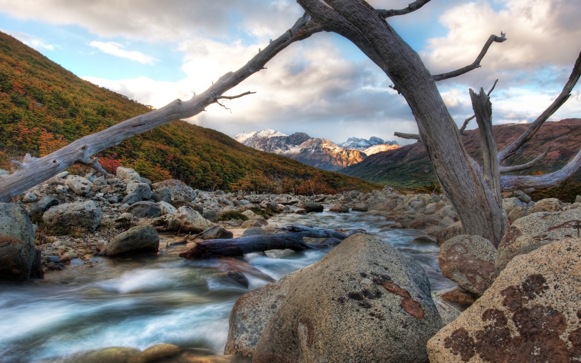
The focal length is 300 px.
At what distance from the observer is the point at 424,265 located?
281 inches

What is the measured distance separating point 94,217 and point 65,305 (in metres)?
3.67

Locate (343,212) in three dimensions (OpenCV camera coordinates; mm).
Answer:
(3538, 2054, 19639)

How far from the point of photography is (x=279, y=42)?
7.60 metres

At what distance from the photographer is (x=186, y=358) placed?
9.93 feet

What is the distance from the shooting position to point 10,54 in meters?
30.3

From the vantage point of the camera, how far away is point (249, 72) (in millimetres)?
7876

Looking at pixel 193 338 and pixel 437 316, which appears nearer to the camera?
pixel 437 316

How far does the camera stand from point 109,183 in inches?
477

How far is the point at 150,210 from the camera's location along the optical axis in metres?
9.76

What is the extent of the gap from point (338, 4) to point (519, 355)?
3919 mm

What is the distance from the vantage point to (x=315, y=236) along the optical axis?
8.93 m

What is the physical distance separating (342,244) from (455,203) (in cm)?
236

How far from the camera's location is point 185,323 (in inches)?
158

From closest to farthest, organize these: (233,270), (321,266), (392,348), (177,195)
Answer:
(392,348)
(321,266)
(233,270)
(177,195)

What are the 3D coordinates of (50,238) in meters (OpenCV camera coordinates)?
(-5.20, 1.25, 6.65)

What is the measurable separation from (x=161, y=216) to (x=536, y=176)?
31.9 feet

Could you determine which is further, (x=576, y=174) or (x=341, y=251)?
(x=576, y=174)

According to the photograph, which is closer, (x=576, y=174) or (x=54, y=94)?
(x=54, y=94)

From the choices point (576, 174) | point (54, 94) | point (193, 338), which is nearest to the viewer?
point (193, 338)

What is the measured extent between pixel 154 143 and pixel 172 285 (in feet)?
75.9

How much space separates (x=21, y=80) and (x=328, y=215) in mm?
25157

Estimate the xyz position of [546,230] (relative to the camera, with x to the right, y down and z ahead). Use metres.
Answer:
(2.25, 0.43, 2.54)
